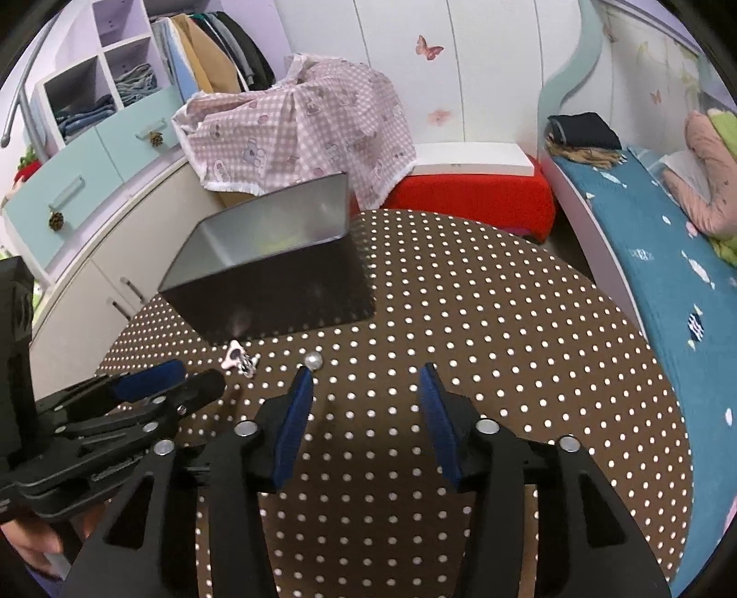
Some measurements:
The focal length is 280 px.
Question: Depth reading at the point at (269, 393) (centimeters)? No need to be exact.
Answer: 17 cm

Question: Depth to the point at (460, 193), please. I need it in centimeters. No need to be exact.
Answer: 105 cm

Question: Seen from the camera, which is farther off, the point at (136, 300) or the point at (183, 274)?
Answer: the point at (136, 300)

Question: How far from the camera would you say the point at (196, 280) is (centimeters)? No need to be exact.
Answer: 16 cm

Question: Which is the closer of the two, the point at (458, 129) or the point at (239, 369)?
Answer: the point at (239, 369)

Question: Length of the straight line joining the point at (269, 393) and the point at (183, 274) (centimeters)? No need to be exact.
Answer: 10 cm

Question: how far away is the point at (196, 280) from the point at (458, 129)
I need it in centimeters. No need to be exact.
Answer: 141 cm

